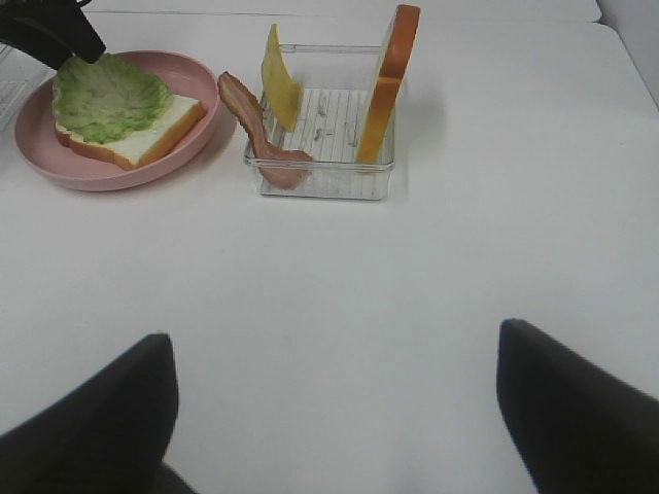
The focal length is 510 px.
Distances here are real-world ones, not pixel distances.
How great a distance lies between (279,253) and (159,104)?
22.2cm

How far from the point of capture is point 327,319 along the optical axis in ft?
1.302

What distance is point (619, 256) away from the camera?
1.403ft

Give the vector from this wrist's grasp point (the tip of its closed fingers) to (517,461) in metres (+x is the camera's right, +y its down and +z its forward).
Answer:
(0.118, 0.116, 0.207)

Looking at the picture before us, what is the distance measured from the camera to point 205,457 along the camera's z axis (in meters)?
0.335

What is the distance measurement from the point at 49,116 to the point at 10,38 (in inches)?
4.35

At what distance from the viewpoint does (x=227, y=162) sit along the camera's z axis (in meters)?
0.516

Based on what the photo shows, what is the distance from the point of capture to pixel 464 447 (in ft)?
1.095

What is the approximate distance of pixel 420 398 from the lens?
355 millimetres

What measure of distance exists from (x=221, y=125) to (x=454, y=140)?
0.246 meters

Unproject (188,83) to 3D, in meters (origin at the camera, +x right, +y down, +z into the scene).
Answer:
(-0.158, -0.162, 0.581)

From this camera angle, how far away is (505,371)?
0.379 feet

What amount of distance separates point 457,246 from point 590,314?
11.1 cm

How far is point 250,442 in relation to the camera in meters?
0.340

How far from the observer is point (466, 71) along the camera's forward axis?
1.978ft

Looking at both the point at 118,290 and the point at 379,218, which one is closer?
the point at 118,290

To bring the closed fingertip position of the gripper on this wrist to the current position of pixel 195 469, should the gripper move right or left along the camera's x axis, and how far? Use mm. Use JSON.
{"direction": "left", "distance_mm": 86}

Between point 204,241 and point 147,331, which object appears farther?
point 204,241

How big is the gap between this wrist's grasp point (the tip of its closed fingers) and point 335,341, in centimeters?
27.0

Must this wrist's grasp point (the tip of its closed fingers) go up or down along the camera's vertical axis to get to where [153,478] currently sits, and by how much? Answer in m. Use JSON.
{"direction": "down", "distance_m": 0.020}

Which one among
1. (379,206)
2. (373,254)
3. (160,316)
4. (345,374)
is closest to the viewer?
(345,374)

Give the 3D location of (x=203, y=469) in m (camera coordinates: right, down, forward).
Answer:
(-0.080, 0.154, 0.330)

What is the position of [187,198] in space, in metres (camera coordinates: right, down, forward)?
(-0.133, -0.028, 0.486)

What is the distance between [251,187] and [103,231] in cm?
13.7

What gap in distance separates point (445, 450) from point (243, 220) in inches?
9.87

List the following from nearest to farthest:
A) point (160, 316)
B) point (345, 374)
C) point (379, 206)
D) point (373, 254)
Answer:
point (345, 374) < point (160, 316) < point (373, 254) < point (379, 206)

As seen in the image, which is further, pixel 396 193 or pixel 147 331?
pixel 396 193
